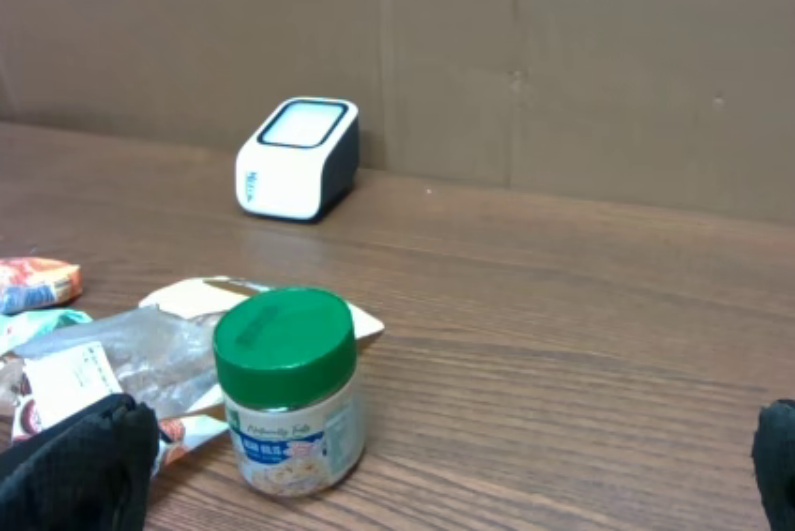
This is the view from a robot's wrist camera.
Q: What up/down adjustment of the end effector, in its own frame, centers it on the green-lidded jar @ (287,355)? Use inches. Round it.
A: Down: 4 inches.
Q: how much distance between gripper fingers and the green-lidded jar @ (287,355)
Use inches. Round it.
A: Roughly 8 inches.
